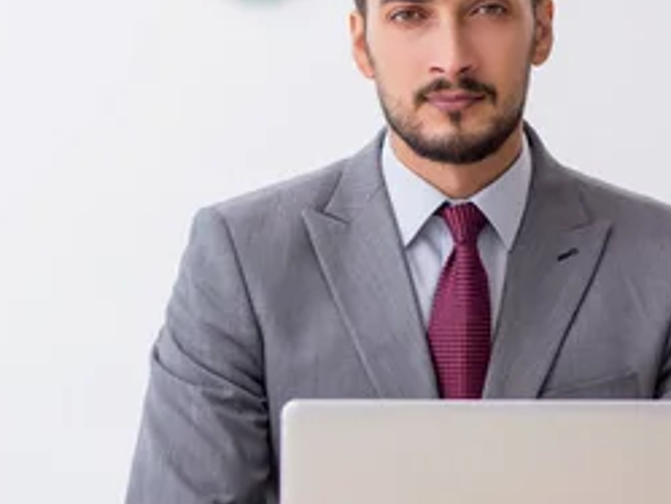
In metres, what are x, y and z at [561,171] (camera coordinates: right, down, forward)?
(0.27, -0.10, 2.61)

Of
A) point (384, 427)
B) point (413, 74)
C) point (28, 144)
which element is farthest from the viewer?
point (28, 144)

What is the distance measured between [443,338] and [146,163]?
2.83 metres

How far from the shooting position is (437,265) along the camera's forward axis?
8.37ft

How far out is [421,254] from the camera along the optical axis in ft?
8.38

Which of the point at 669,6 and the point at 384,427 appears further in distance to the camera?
the point at 669,6

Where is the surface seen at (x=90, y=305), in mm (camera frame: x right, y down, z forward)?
(-594, 131, 5258)

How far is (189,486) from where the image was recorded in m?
2.43

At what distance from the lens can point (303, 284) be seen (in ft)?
8.30

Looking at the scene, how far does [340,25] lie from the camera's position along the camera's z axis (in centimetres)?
527

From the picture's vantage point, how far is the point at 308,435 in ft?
5.96

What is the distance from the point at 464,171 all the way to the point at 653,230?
0.77ft

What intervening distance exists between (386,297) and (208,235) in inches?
9.0

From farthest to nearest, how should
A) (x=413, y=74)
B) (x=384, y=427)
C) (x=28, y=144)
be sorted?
1. (x=28, y=144)
2. (x=413, y=74)
3. (x=384, y=427)

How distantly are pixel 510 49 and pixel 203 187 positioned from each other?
2874 millimetres

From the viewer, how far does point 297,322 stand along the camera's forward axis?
251 cm

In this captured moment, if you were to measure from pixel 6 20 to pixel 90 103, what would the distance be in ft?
0.94

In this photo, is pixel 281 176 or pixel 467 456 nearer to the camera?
pixel 467 456

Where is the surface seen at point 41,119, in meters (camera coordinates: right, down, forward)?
(-0.71, -0.32, 5.24)

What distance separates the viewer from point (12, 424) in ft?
17.3

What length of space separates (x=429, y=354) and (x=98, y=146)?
2868mm

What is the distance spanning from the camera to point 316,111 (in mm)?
5272

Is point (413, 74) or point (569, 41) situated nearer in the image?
point (413, 74)
